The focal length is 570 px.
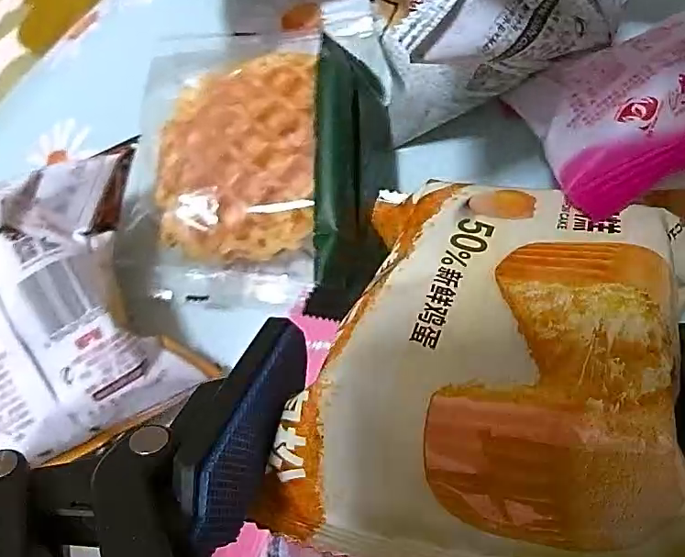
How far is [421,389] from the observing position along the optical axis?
0.294 ft

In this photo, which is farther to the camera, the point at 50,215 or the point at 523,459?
the point at 50,215

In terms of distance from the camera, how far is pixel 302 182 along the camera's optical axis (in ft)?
0.644

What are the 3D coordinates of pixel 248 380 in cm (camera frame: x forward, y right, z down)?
(9.3, -1.6, 1.7)

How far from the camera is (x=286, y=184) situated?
0.197 metres

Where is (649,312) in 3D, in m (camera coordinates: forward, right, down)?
(0.091, 0.055, 0.008)

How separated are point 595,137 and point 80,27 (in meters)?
0.304

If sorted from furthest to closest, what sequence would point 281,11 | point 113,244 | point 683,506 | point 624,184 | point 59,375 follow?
point 281,11 → point 113,244 → point 59,375 → point 624,184 → point 683,506

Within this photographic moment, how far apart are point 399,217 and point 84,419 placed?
0.427 feet

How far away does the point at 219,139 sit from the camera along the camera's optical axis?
20.6 cm

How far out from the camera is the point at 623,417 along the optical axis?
0.079 m

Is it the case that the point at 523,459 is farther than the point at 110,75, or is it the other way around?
the point at 110,75

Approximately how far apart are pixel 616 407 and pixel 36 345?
0.169 metres

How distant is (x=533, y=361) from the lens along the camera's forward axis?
0.291ft

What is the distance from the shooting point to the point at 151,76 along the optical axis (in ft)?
0.840

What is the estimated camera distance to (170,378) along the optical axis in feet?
0.615

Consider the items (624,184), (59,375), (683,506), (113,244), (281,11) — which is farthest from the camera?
(281,11)

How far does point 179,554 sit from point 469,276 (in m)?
0.070

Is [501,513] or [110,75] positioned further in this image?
[110,75]

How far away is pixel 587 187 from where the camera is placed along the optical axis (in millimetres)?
115

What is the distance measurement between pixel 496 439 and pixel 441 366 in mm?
16

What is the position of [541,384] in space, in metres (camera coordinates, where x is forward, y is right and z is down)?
(0.085, 0.031, 0.018)
